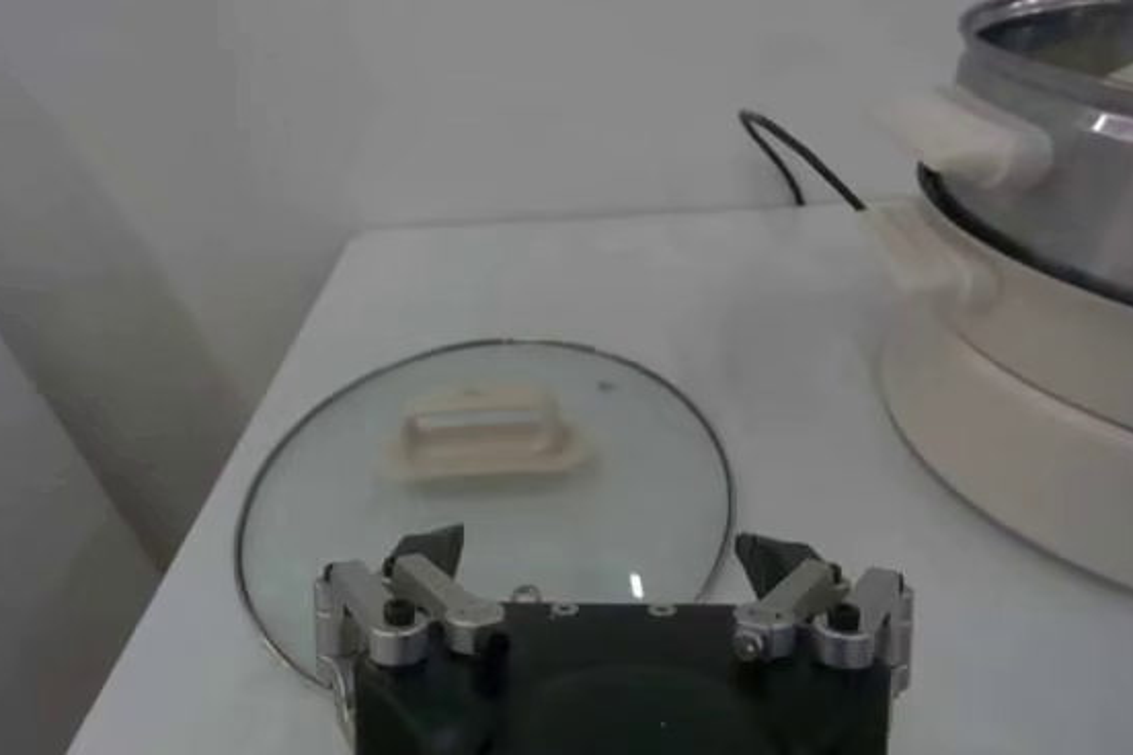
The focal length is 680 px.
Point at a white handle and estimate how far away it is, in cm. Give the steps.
Position in the image: (485, 440)
Edge pixels: (398, 436), (570, 425)
Size in pixels = sqrt((570 - 398)^2 + (436 - 425)^2) = 172 px
Actual size: about 9.6 cm
Depth = focal length * actual size / size in pixels = 680 * 9.6 / 172 = 38.0 cm
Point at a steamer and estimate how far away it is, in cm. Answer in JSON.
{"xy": [1074, 187], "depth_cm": 27.1}
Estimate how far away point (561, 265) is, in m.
0.610
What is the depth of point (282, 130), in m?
0.621
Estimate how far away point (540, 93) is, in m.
0.613
